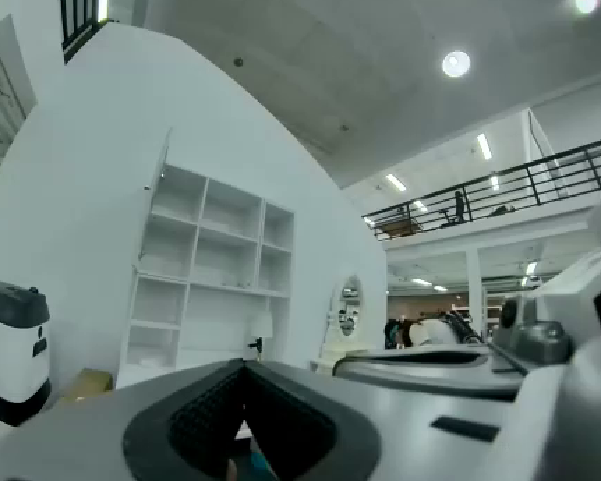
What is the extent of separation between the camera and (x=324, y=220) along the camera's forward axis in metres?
2.437

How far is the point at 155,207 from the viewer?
119.7cm

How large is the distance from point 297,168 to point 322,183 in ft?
1.355

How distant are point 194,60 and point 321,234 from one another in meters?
2.487

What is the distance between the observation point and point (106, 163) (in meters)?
1.033

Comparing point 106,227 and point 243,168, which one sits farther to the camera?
point 243,168

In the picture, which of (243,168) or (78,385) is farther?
(243,168)

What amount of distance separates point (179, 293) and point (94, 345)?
62.4 centimetres

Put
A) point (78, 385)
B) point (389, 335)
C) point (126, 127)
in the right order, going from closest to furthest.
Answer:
point (78, 385), point (126, 127), point (389, 335)

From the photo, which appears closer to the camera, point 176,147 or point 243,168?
point 176,147

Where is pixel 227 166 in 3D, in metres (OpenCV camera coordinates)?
(-0.610, -0.662, 1.721)

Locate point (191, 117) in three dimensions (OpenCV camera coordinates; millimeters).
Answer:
(-920, -1144, 1590)

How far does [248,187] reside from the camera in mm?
1822

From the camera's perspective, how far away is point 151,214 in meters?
0.970

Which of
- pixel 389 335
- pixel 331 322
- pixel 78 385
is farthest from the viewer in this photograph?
pixel 331 322

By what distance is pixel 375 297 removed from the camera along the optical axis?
286.9cm

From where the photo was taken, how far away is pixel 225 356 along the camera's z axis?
1.276 metres

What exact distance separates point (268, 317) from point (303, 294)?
577 mm

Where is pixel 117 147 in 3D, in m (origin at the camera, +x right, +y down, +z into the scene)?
(-1.287, -0.733, 1.106)

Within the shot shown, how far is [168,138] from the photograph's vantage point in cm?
82.3

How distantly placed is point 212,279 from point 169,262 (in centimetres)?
33.3

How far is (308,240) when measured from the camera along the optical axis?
85.55 inches

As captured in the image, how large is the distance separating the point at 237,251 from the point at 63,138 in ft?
5.336
